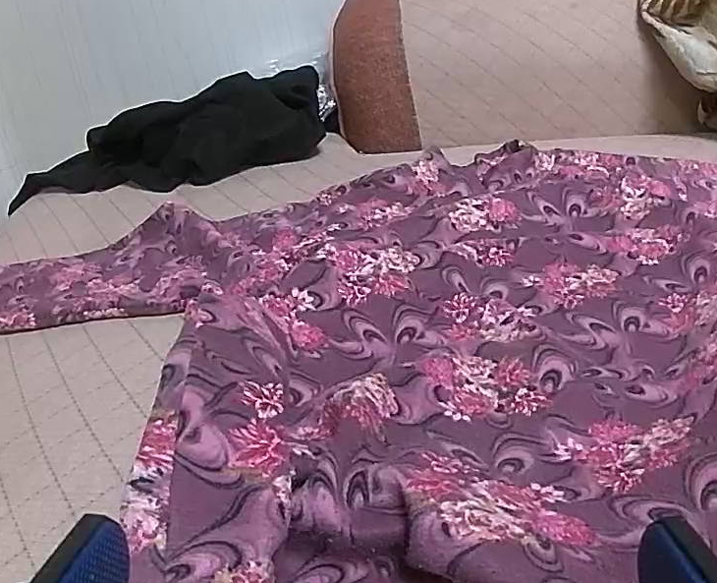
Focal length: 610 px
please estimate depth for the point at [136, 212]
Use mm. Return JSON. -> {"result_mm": 669}
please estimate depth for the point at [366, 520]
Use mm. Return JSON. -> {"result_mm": 213}
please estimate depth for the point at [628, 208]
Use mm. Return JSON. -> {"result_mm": 463}
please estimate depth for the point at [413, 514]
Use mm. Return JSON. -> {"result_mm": 203}
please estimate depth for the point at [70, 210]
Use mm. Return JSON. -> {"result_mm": 725}
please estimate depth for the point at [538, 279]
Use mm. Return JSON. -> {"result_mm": 402}
